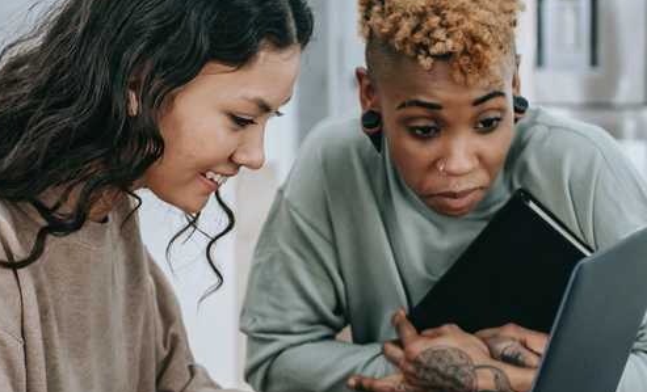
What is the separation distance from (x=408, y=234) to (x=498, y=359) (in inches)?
9.0

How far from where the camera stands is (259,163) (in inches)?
46.9

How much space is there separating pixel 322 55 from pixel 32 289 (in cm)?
454

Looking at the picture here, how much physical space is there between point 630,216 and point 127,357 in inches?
22.6

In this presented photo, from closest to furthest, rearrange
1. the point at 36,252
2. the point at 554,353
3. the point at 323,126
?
1. the point at 554,353
2. the point at 36,252
3. the point at 323,126

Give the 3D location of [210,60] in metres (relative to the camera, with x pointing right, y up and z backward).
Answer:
(-0.10, 0.12, -1.15)

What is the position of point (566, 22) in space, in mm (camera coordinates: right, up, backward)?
(850, 606, -4689)

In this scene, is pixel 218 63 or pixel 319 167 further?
pixel 319 167

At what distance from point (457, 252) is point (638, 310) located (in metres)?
0.45

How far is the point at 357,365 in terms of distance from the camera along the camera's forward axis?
149 cm

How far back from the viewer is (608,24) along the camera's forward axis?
4.65m

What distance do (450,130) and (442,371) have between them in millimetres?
254

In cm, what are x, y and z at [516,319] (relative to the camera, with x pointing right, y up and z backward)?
(21, -13, -146)

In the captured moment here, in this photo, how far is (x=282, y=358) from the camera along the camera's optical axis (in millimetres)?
1539

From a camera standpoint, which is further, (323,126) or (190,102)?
(323,126)

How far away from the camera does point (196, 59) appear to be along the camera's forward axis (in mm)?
1135

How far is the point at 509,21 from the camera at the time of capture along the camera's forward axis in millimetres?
1418

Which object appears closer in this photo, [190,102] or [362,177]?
[190,102]

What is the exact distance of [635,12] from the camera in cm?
463

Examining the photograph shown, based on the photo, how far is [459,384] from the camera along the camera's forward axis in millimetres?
1394

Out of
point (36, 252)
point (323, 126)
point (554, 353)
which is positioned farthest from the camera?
point (323, 126)

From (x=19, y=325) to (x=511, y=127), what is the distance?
0.60 metres

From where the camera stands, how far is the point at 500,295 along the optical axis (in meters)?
1.46
